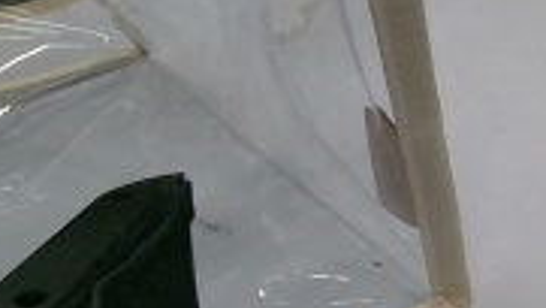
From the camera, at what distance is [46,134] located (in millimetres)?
310

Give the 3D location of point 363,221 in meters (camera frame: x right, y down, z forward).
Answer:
(0.031, 0.023, 0.218)

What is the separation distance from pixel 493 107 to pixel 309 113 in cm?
8.0

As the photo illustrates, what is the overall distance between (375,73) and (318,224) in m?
0.080

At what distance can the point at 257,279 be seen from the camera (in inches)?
8.13

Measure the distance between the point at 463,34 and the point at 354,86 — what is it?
16.7cm

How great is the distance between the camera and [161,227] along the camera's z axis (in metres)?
0.092

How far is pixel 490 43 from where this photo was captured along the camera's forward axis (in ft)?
1.016

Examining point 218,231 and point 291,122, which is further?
point 291,122

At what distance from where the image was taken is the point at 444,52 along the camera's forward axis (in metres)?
0.310

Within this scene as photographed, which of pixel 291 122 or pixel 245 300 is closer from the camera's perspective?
pixel 245 300

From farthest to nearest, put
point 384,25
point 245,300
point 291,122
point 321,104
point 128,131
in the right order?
point 128,131 → point 291,122 → point 321,104 → point 245,300 → point 384,25

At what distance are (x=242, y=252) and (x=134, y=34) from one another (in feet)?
0.581

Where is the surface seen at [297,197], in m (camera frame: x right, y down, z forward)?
(0.009, 0.016, 0.237)

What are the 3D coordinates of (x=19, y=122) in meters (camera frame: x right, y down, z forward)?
(-0.112, -0.013, 0.326)

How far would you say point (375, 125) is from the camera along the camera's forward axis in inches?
6.49

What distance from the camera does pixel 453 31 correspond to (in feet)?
1.070

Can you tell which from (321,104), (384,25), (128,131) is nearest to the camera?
(384,25)

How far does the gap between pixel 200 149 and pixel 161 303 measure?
189mm

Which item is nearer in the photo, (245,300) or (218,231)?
(245,300)

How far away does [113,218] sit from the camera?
0.297 ft

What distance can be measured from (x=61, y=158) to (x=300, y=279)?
0.134 meters

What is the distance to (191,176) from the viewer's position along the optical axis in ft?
0.859
